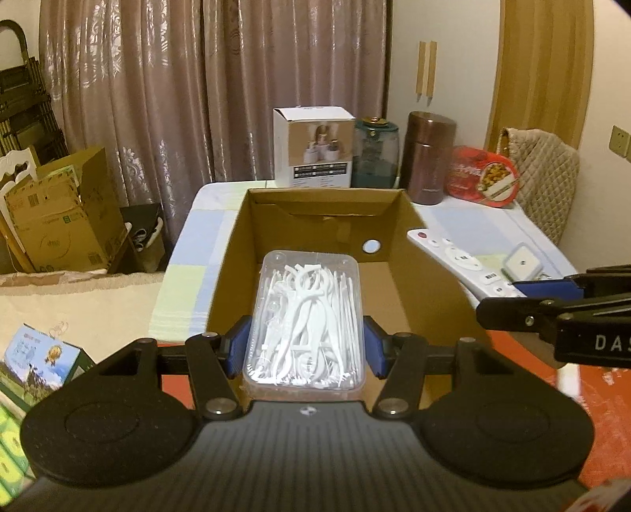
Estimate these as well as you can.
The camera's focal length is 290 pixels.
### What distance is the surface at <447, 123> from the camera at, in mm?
522mm.

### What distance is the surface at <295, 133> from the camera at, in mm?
493mm.

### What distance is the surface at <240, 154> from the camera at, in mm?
1400mm.

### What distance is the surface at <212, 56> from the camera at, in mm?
1053mm.

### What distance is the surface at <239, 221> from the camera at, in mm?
331mm.

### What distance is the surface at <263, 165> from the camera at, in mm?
1458mm.

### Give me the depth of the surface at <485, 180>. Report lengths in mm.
604mm.

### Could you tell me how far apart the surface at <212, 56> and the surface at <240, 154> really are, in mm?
521mm.

